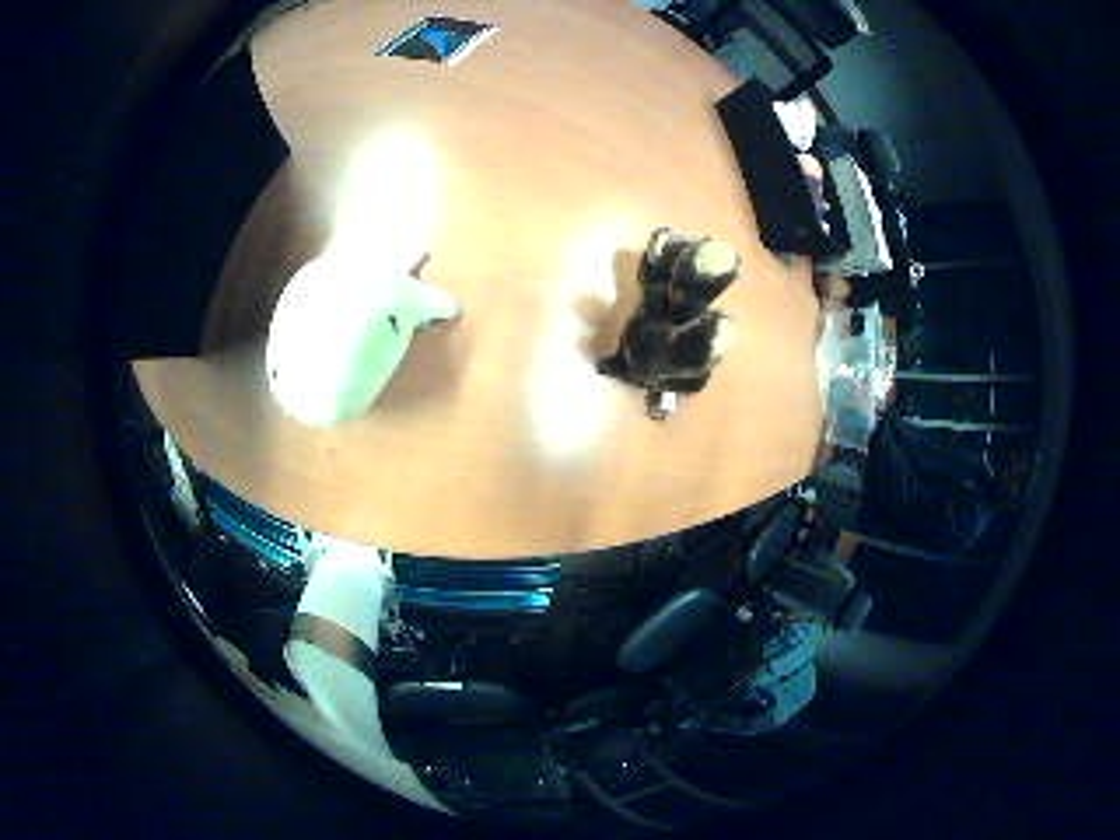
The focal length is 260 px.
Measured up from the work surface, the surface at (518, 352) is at 0 cm.
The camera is 27 cm above the work surface.
